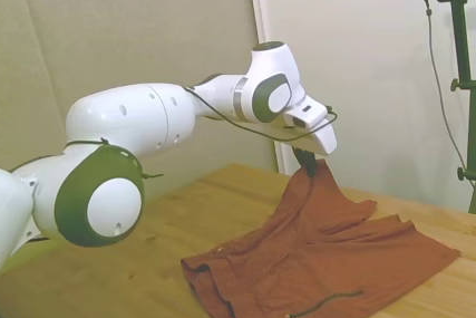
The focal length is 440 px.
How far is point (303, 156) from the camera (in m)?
1.019
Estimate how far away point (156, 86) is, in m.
0.638
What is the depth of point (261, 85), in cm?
82.1
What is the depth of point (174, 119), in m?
0.634
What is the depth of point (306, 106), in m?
0.928
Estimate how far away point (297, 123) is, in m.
0.917
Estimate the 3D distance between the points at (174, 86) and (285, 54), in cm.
28.3
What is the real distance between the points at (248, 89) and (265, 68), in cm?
5.9
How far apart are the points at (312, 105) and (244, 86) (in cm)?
16.9
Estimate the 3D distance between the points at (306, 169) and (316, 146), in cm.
11.6
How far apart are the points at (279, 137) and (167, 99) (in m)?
0.433
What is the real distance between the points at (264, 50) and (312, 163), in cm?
31.1
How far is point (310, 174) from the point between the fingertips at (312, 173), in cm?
1.6
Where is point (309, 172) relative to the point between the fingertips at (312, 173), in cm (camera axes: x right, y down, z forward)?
-0.9, -0.5, -1.7
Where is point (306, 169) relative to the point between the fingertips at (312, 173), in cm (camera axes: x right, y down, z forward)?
-1.6, -1.3, -1.5
